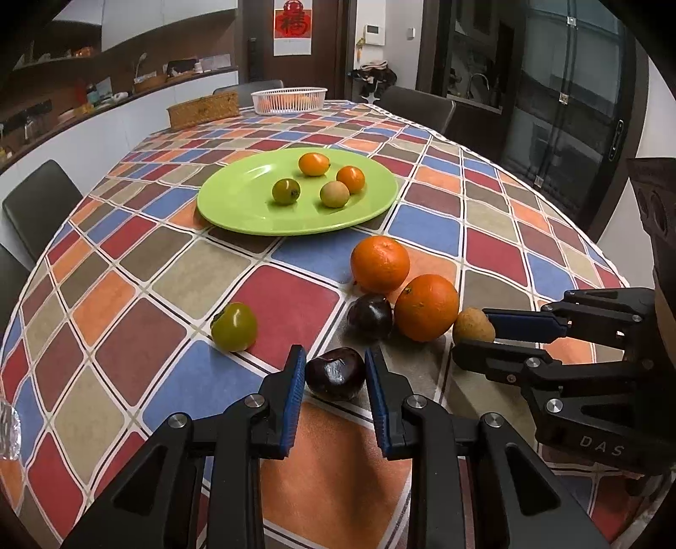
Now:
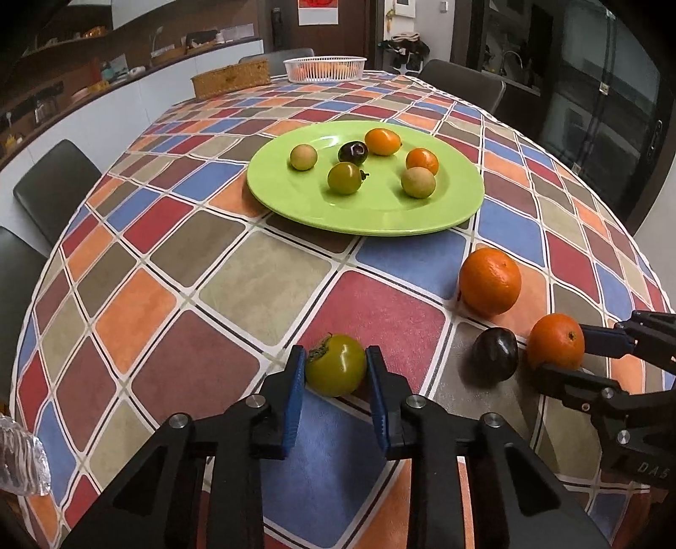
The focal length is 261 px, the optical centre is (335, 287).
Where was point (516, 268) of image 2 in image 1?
[404, 251]
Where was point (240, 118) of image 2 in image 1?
[205, 149]
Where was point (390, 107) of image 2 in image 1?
[338, 134]
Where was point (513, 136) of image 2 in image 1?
[458, 151]
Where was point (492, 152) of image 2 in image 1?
[428, 166]
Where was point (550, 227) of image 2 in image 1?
[474, 224]
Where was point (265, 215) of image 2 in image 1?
[209, 227]
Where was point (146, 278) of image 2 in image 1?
[115, 277]
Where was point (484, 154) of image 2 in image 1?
[418, 169]
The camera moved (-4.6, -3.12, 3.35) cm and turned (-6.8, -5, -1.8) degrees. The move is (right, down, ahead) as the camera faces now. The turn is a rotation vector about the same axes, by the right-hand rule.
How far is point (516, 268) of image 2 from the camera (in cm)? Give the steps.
Same point in image 1: (404, 251)
Lens distortion: too large to triangulate
Depth by eye ≈ 12.6 cm
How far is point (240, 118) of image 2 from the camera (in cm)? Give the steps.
Same point in image 1: (205, 149)
Lens distortion: too large to triangulate
Depth by eye ≈ 38.2 cm
